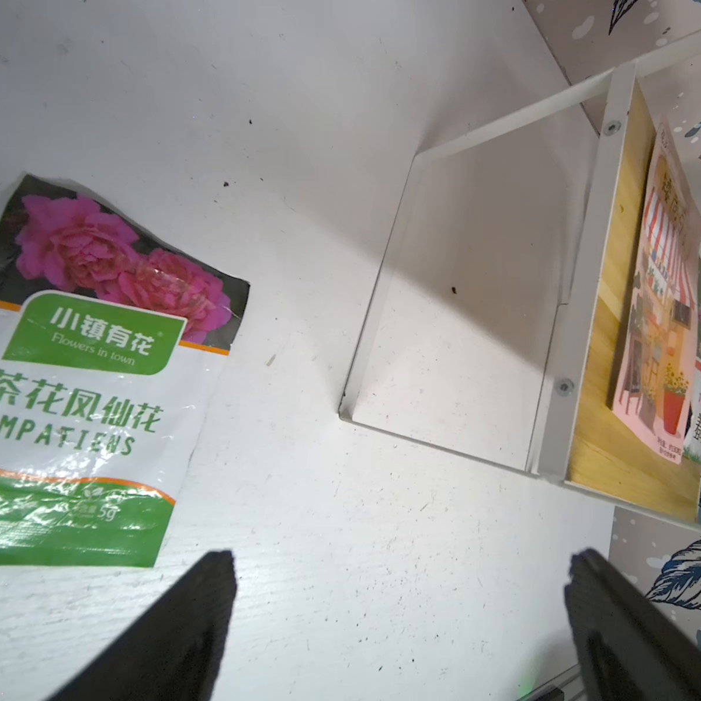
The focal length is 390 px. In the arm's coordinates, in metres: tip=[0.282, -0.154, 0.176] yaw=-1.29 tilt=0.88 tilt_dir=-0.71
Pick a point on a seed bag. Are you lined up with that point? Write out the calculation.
Seed bag: pixel (55, 439)
Going straight down, the gripper lands at: (186, 437)
Offset right in the picture ~ -0.053 m
Offset up in the picture ~ 0.009 m
Picture right, in the arm's axes = (cos(yaw), sin(yaw)) = (cos(-1.29), sin(-1.29)) = (0.277, -0.961)
Picture up, in the arm's axes = (-sin(yaw), cos(yaw)) = (0.961, 0.277)
Move = offset right * picture right + offset up * picture up = -0.053 * (0.277, -0.961) + 0.009 * (0.961, 0.277) = (-0.006, 0.053) m
New position = tip + move = (0.282, -0.154) + (-0.006, 0.053) = (0.276, -0.101) m
Length of the move = sqrt((-0.006)**2 + 0.053**2) = 0.053 m
Lined up (within 0.02 m)? 0.053 >= 0.02, so no
